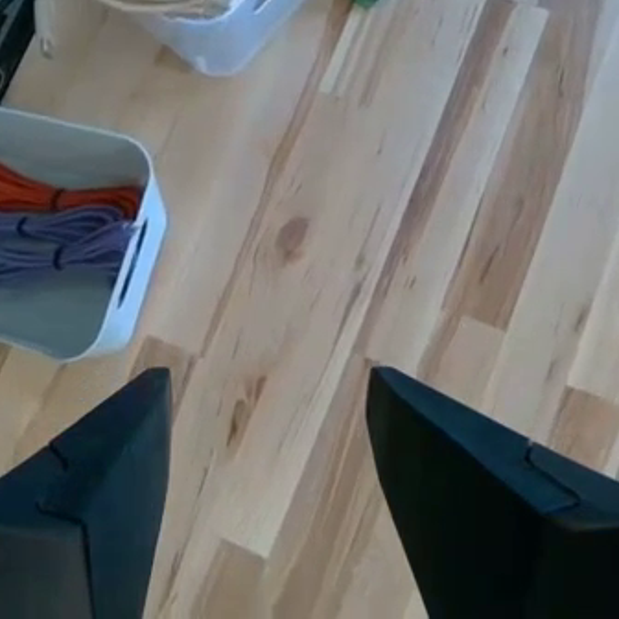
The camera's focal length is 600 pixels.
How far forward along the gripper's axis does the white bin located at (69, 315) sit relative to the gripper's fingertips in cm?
Approx. 29.0 cm.
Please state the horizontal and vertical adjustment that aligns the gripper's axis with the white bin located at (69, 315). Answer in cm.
11.8 cm to the left, 10.9 cm down.
